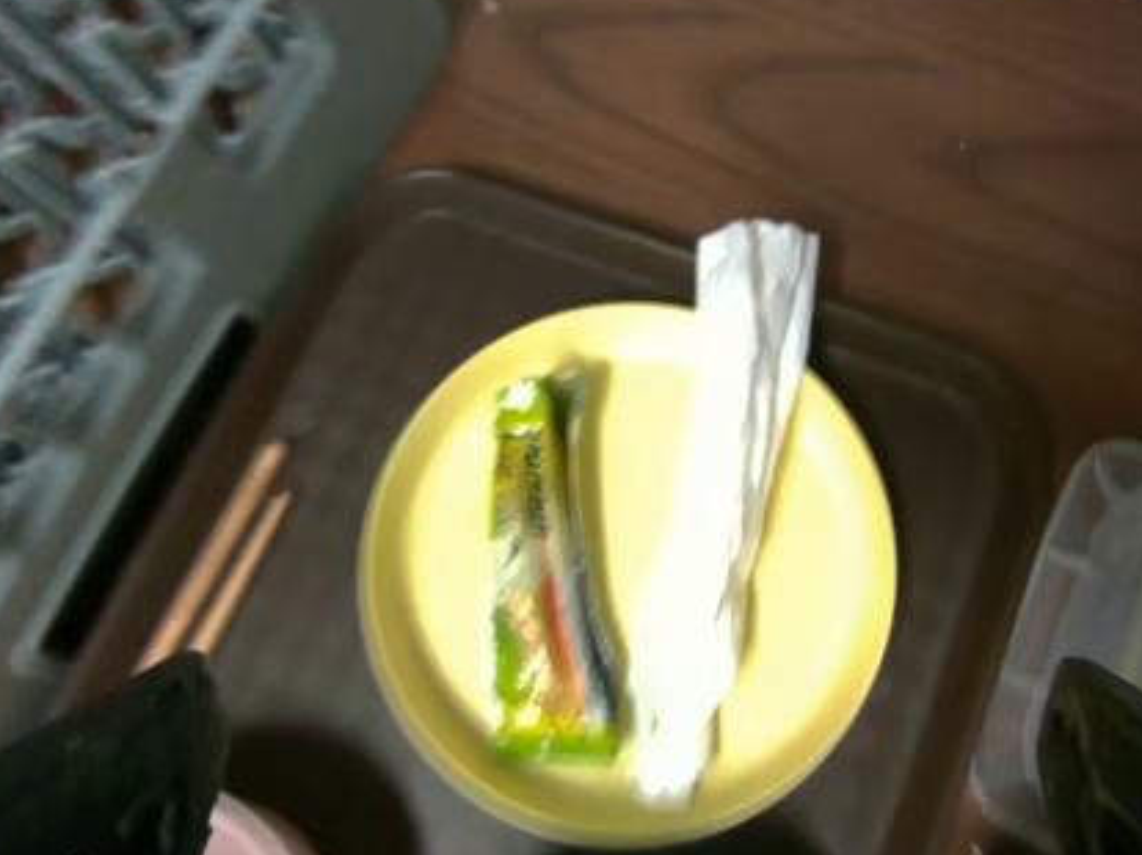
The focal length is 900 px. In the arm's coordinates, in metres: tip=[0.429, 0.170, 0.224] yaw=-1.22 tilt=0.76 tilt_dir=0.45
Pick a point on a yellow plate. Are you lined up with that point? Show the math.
Yellow plate: pixel (630, 564)
Where the gripper would land, going straight down: (685, 716)
Error right in the image ≈ -0.020 m
Error up in the image ≈ 0.052 m
Image right, in the arm's axes = (cos(yaw), sin(yaw)) = (cos(-1.22), sin(-1.22)) = (0.344, -0.939)
Image up, in the arm's axes = (-sin(yaw), cos(yaw)) = (0.939, 0.344)
Move = error right × image right + error up × image up = -0.020 × (0.344, -0.939) + 0.052 × (0.939, 0.344) = (0.042, 0.037) m
Target = tip + move = (0.429, 0.170) + (0.042, 0.037) = (0.471, 0.207) m
Distance to move = √(0.042² + 0.037²) = 0.056 m
Lined up (within 0.02 m)? 0.056 ≥ 0.02, so no
